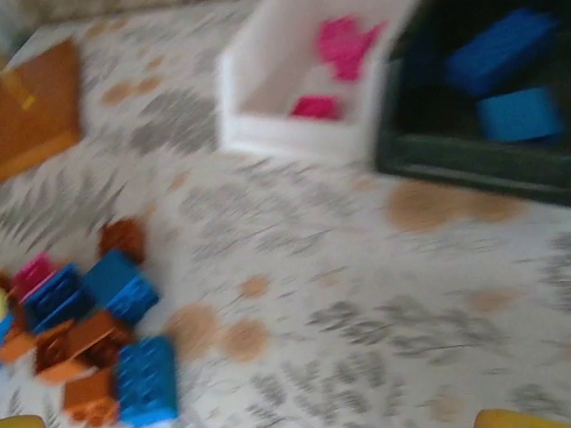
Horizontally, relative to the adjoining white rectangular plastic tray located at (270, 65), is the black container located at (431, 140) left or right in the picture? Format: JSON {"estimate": "right"}
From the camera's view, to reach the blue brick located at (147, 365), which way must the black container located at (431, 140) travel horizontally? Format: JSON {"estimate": "left"}
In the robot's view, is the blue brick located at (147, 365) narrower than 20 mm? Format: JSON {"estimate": false}
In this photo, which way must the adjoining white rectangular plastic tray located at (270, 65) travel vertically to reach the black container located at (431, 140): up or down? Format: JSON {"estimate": "down"}
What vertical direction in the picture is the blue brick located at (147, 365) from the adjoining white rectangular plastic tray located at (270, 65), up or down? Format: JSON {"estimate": "down"}
